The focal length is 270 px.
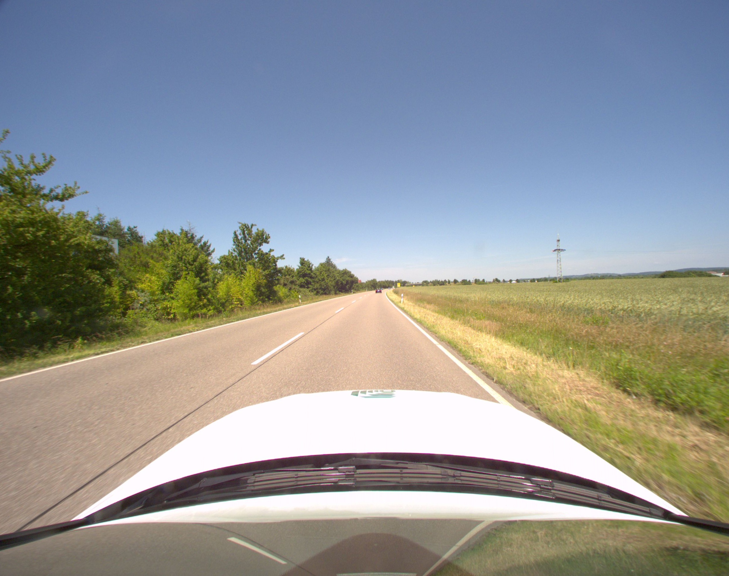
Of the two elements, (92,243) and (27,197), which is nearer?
(27,197)

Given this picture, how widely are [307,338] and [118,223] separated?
139 feet

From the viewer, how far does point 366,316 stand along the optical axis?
1461 centimetres

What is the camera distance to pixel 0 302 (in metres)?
7.59

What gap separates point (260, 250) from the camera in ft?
96.7

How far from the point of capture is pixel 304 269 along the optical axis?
4696 centimetres

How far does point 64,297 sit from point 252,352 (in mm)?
7869

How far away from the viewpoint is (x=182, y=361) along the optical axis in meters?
5.87

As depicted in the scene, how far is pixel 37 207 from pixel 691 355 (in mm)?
16590

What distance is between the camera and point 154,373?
16.6 ft

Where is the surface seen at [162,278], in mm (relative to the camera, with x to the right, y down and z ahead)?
(-12119, -432, 15932)

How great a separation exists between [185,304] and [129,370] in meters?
12.1

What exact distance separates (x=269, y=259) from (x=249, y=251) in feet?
8.30

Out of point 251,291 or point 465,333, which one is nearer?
point 465,333

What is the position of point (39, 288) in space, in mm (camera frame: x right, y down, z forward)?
(-10261, 74, 8484)

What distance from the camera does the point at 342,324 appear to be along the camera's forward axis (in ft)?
38.2

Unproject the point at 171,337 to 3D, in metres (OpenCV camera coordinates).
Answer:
(-6.55, 1.66, 9.03)

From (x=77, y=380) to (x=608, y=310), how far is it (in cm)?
1299

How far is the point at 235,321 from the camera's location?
13.2 metres

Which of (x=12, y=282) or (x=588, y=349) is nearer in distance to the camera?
(x=588, y=349)

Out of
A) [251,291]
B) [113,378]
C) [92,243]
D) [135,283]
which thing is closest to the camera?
[113,378]

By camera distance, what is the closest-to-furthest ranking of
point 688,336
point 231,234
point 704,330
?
point 688,336 → point 704,330 → point 231,234

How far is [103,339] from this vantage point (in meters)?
10.4
